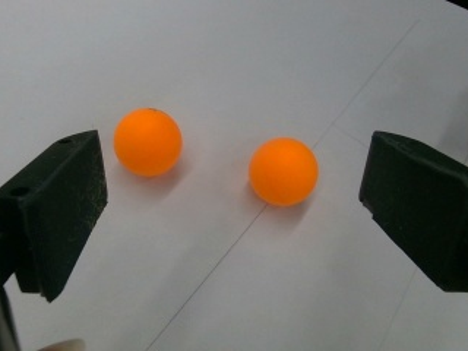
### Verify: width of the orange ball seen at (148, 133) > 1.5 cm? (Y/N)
Y

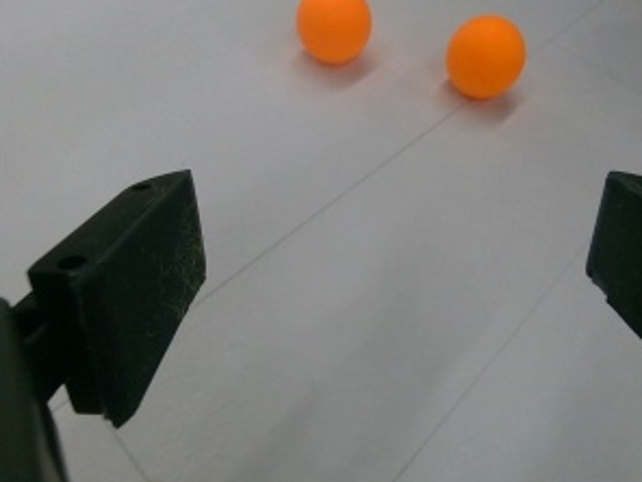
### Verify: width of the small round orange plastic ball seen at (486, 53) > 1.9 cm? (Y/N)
Y

